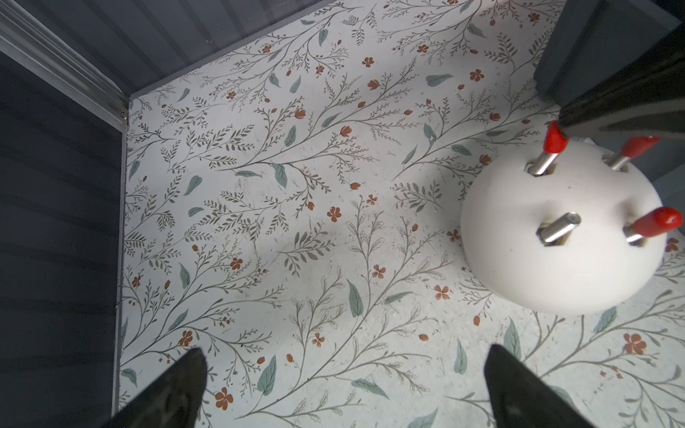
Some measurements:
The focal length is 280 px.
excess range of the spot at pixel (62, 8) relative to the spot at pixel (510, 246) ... 0.18 m
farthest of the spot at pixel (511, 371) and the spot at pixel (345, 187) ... the spot at pixel (345, 187)
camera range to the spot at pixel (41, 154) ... 0.35 m
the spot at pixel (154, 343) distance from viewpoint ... 0.32 m
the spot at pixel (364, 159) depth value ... 0.34 m
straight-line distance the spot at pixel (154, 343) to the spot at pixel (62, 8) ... 0.43 m
